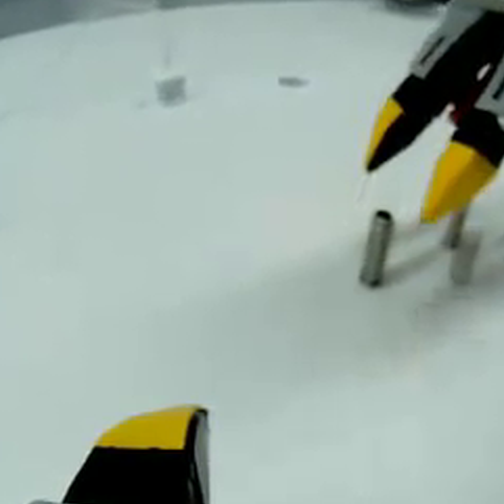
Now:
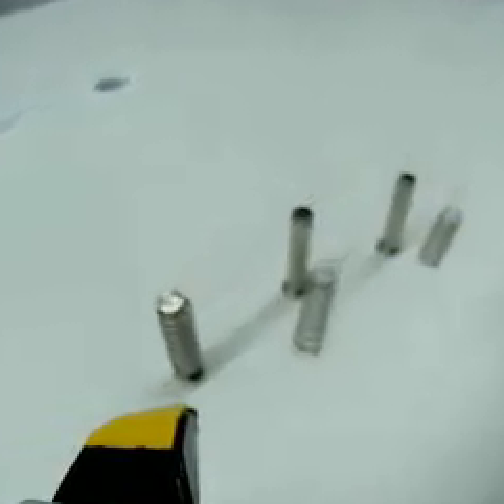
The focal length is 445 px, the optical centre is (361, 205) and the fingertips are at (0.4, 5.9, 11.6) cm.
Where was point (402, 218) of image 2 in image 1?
out of view
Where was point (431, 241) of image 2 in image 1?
out of view
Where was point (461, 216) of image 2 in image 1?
out of view
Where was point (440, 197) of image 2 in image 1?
out of view
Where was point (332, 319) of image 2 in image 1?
[471, 274]
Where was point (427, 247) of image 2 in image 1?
out of view
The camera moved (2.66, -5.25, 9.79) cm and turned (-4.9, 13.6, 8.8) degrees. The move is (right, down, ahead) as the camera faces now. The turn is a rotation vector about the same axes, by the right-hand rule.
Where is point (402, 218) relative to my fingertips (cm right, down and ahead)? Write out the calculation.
Match in image 1: out of view, so can't triangulate
Depth ≈ 27.3 cm
Right of the camera = (x − centre x) × depth ÷ focal length = (402 − 361) × 27.3 ÷ 445 = 2.5 cm
Down from the camera = (y − centre y) × depth ÷ focal length = (218 − 205) × 27.3 ÷ 445 = 0.8 cm
Offset = (right, down, depth) − fingertips = (2.5, 0.8, 27.3) − (0.4, 5.9, 11.6) = (2.1, -5.1, 15.7) cm
Is that point where the fingertips would close? no
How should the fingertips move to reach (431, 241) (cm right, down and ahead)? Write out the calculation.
Match in image 1: out of view, so can't triangulate
Depth ≈ 29.5 cm
Right of the camera = (x − centre x) × depth ÷ focal length = (431 − 361) × 29.5 ÷ 445 = 4.6 cm
Down from the camera = (y − centre y) × depth ÷ focal length = (241 − 205) × 29.5 ÷ 445 = 2.4 cm
Offset = (right, down, depth) − fingertips = (4.6, 2.4, 29.5) − (0.4, 5.9, 11.6) = (4.2, -3.5, 17.9) cm
Is that point where the fingertips would close? no
